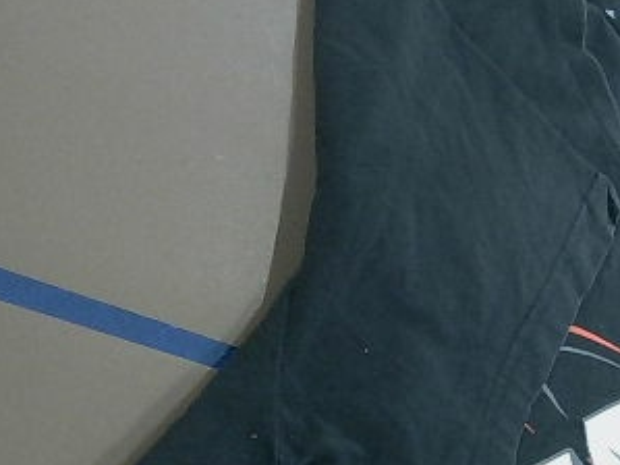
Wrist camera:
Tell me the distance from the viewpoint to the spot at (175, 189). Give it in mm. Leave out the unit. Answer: 361
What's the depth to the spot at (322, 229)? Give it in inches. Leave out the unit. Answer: 15.1
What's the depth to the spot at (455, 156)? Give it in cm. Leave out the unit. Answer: 43.2
